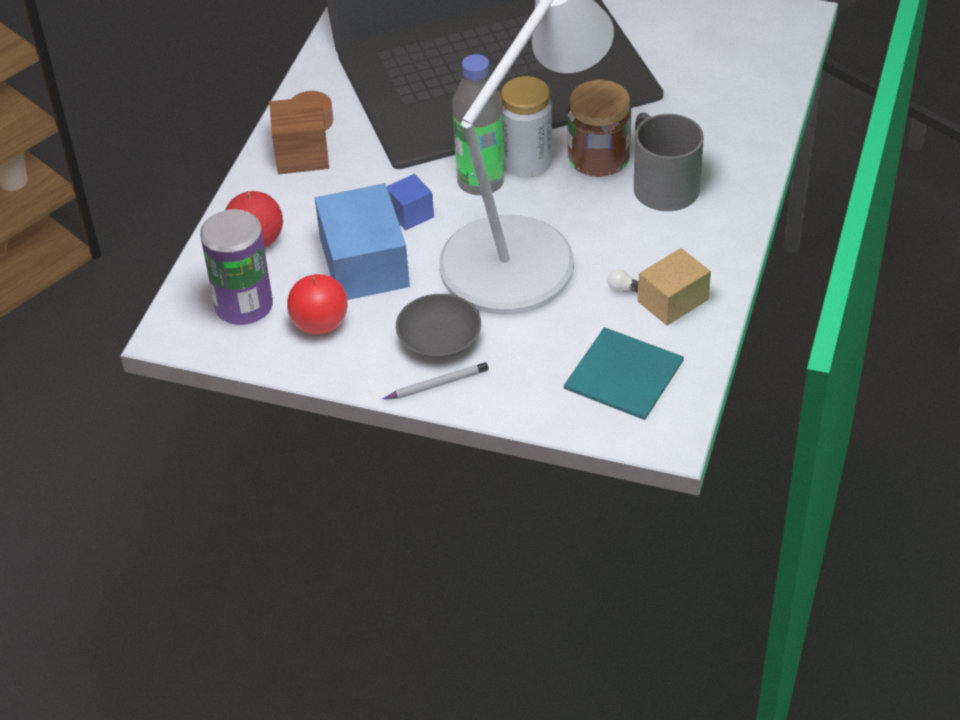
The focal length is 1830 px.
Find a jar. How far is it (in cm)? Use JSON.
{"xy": [527, 126], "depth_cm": 212.7}
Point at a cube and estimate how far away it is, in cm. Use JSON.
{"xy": [411, 201], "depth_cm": 211.2}
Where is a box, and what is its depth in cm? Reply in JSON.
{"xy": [363, 241], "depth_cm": 203.1}
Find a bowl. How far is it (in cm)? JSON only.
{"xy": [438, 325], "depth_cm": 202.8}
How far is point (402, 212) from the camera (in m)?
2.12
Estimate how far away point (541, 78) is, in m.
2.30
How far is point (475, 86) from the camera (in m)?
2.07
